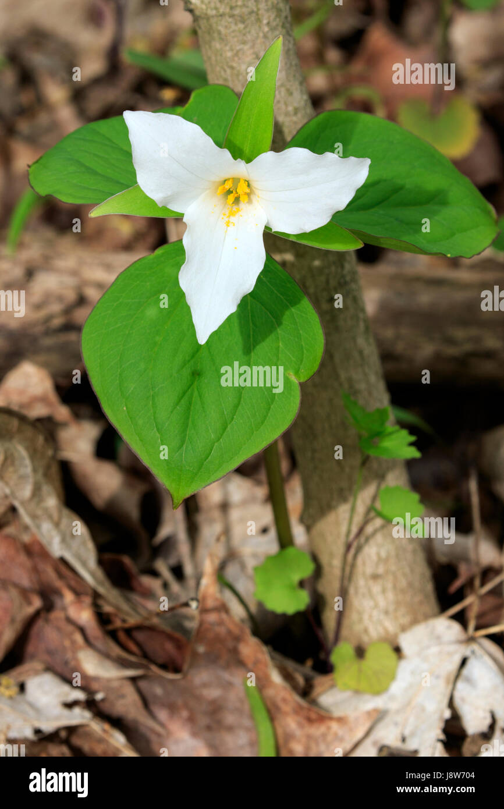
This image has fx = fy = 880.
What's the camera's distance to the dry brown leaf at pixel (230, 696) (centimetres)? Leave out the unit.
44.4

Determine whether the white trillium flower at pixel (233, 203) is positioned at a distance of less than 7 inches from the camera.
No

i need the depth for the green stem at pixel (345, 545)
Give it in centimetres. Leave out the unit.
44.6

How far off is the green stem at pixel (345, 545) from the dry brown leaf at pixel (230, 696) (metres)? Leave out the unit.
0.097

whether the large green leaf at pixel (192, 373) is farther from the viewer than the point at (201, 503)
No

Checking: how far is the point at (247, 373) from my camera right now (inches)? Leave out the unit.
13.6

